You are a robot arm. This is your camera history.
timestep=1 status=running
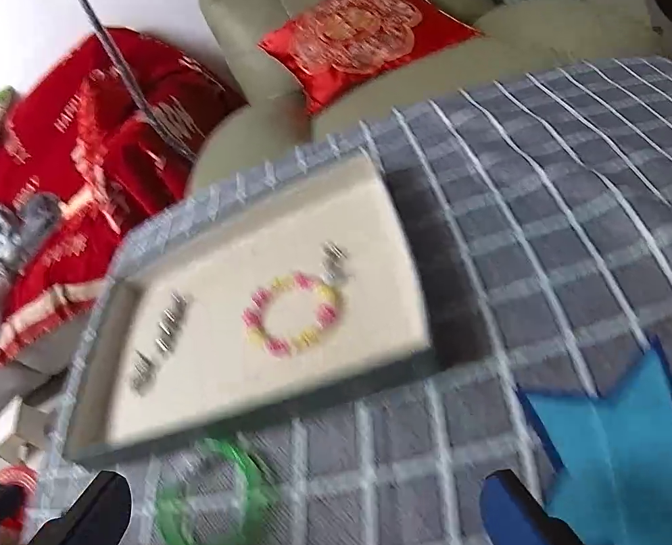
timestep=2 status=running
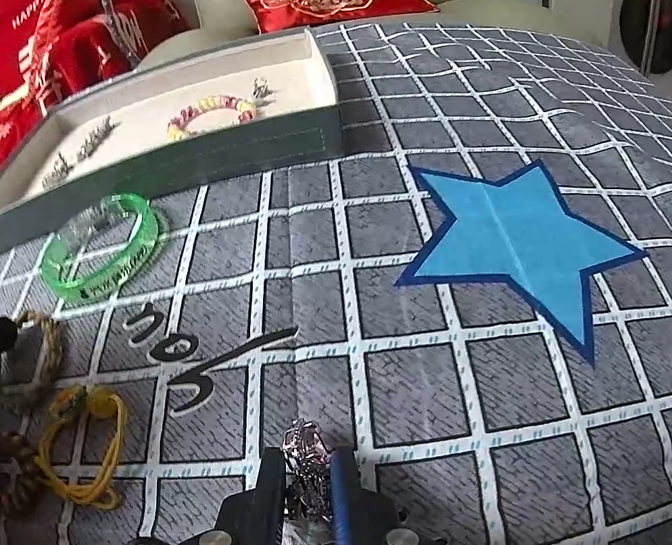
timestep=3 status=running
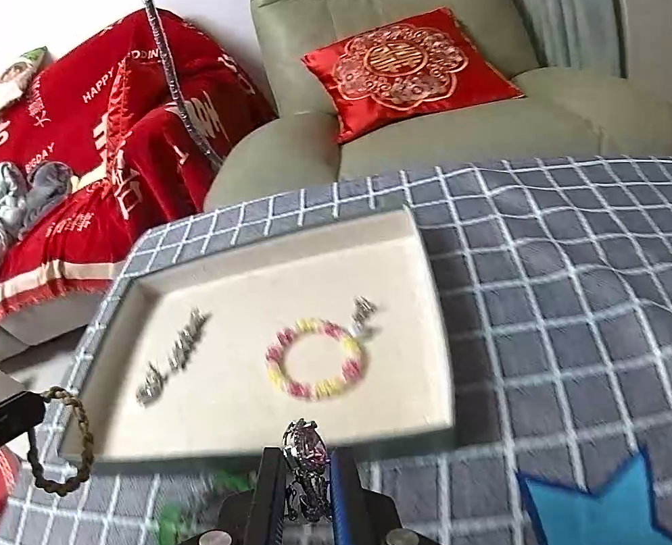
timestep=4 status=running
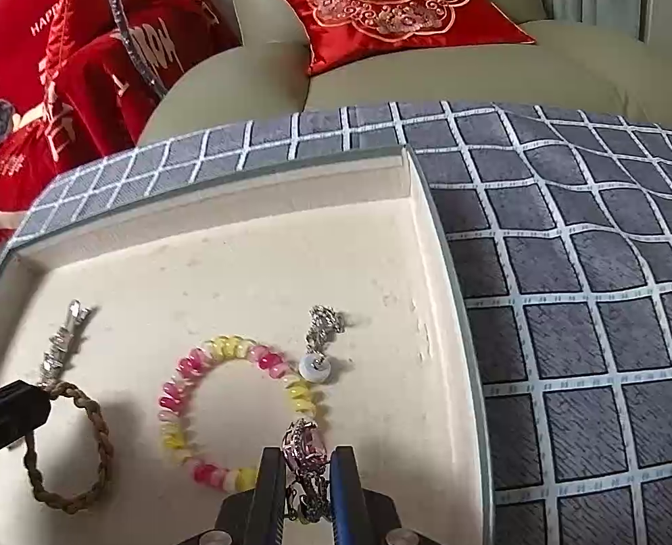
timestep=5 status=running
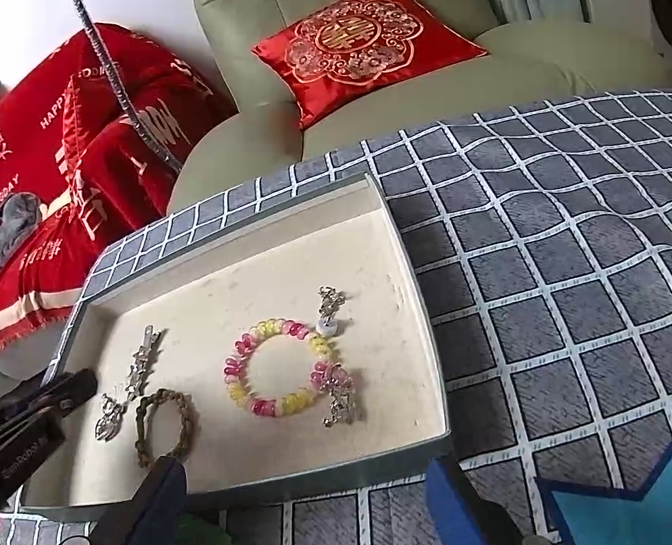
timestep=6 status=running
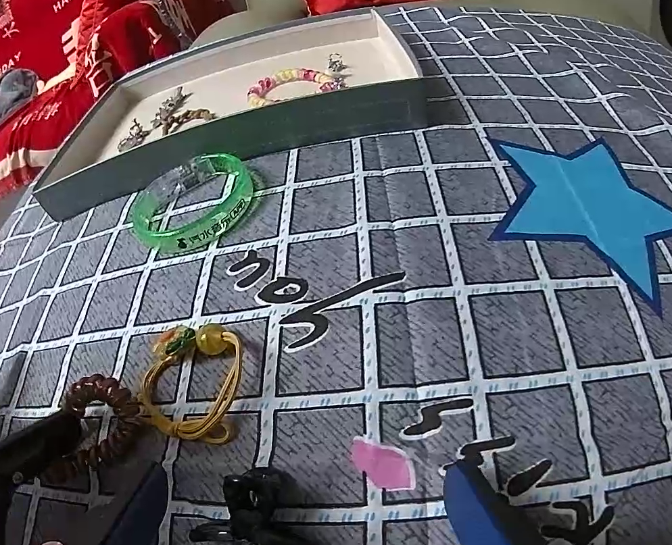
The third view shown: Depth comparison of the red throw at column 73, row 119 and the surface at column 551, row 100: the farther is the red throw at column 73, row 119.
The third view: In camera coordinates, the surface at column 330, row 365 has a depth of 28 centimetres.
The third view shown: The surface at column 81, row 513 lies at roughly 24 centimetres from the camera.
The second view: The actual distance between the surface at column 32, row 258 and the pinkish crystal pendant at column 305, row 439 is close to 24 centimetres.
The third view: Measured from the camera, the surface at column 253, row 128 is 140 centimetres away.
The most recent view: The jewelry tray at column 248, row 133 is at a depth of 25 centimetres.
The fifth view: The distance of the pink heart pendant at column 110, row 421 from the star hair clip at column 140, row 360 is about 5 centimetres.
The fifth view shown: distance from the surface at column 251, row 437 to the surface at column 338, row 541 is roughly 8 centimetres
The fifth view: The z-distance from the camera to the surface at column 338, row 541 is 16 centimetres.
